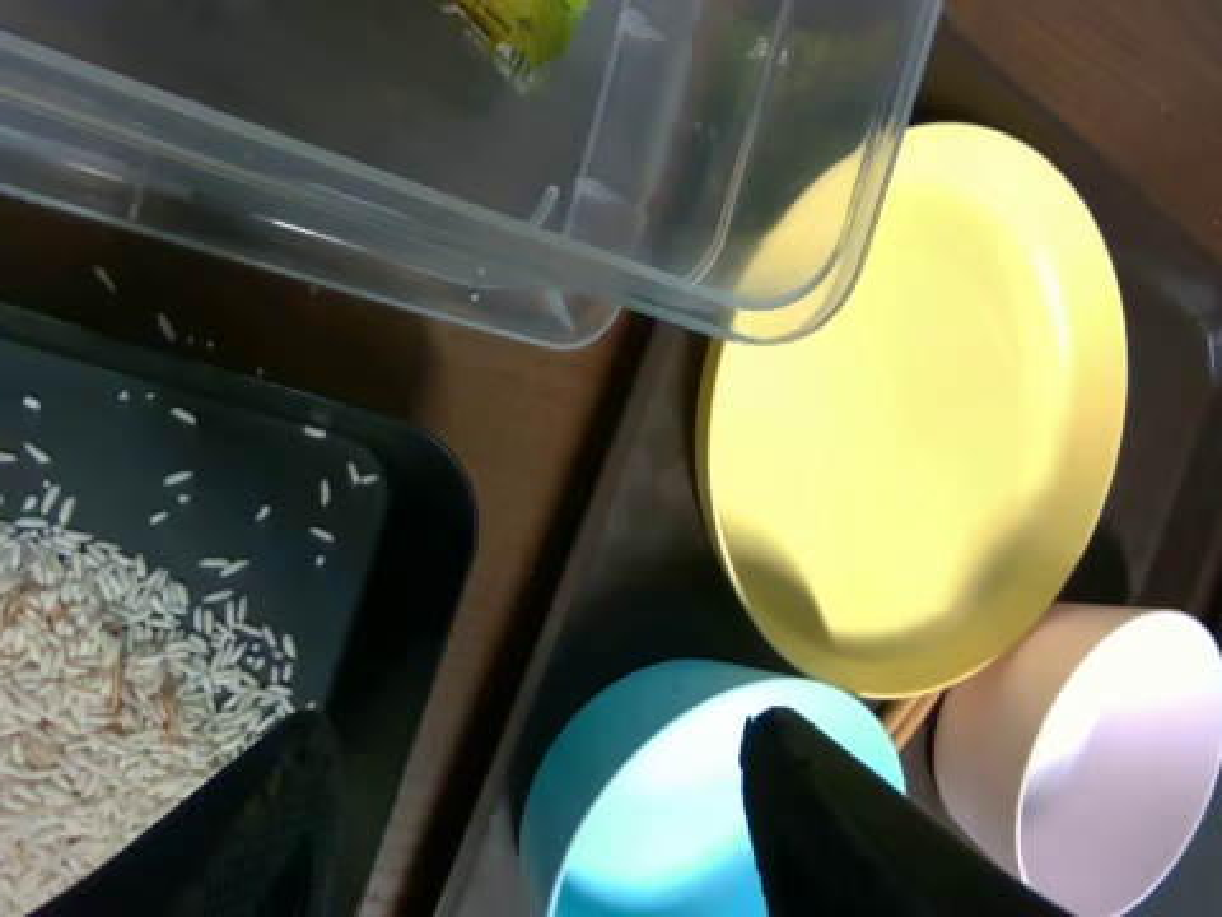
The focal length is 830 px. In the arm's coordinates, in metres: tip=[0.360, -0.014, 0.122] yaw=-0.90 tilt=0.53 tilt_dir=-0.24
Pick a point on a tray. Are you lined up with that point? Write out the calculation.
Tray: pixel (645, 607)
Spot straight below the gripper: (320, 527)
Offset right in the picture ≈ 0.096 m
Offset up in the picture ≈ -0.033 m
Picture right, in the arm's axes = (cos(yaw), sin(yaw)) = (cos(-0.90), sin(-0.90)) = (0.622, -0.783)
Picture up, in the arm's axes = (-sin(yaw), cos(yaw)) = (0.783, 0.622)
Move = offset right * picture right + offset up * picture up = 0.096 * (0.622, -0.783) + (-0.033) * (0.783, 0.622) = (0.034, -0.096) m
New position = tip + move = (0.360, -0.014) + (0.034, -0.096) = (0.394, -0.110) m
Distance to move = sqrt(0.034^2 + (-0.096)^2) = 0.102 m
Lined up (within 0.02 m)? 0.102 >= 0.02, so no
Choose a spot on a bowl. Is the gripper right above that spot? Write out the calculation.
Bowl: pixel (635, 836)
Spot straight below the gripper: (320, 527)
Offset right in the picture ≈ 0.090 m
Offset up in the picture ≈ -0.104 m
Picture right, in the arm's axes = (cos(yaw), sin(yaw)) = (cos(-0.90), sin(-0.90)) = (0.622, -0.783)
Picture up, in the arm's axes = (-sin(yaw), cos(yaw)) = (0.783, 0.622)
Move = offset right * picture right + offset up * picture up = 0.090 * (0.622, -0.783) + (-0.104) * (0.783, 0.622) = (-0.025, -0.135) m
New position = tip + move = (0.360, -0.014) + (-0.025, -0.135) = (0.335, -0.149) m
Distance to move = sqrt((-0.025)^2 + (-0.135)^2) = 0.137 m
Lined up (within 0.02 m)? 0.137 >= 0.02, so no
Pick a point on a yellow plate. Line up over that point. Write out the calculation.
Yellow plate: pixel (912, 431)
Spot straight below the gripper: (320, 527)
Offset right in the picture ≈ 0.202 m
Offset up in the picture ≈ 0.018 m
Picture right, in the arm's axes = (cos(yaw), sin(yaw)) = (cos(-0.90), sin(-0.90)) = (0.622, -0.783)
Picture up, in the arm's axes = (-sin(yaw), cos(yaw)) = (0.783, 0.622)
Move = offset right * picture right + offset up * picture up = 0.202 * (0.622, -0.783) + 0.018 * (0.783, 0.622) = (0.140, -0.147) m
New position = tip + move = (0.360, -0.014) + (0.140, -0.147) = (0.500, -0.161) m
Distance to move = sqrt(0.140^2 + (-0.147)^2) = 0.203 m
Lined up before moving (within 0.02 m)? 0.203 >= 0.02, so no
